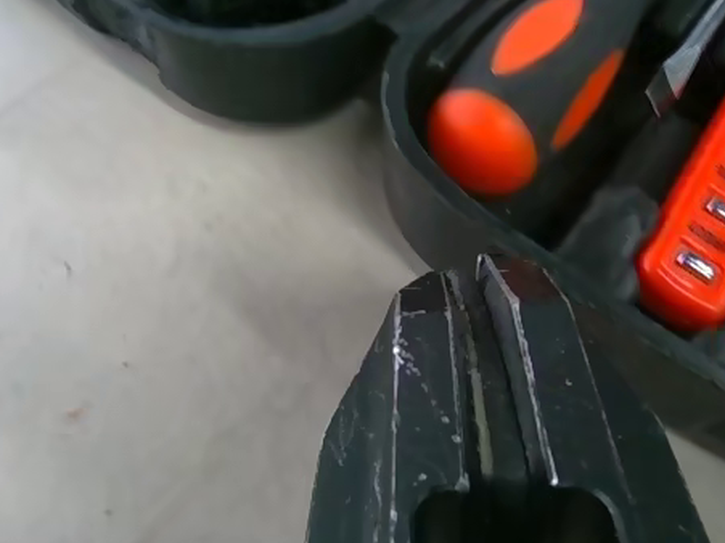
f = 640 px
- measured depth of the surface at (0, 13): 139 millimetres
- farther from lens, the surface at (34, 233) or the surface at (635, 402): the surface at (34, 233)
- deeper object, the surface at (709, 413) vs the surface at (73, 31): the surface at (73, 31)
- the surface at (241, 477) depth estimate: 99 millimetres
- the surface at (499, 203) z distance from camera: 118 millimetres
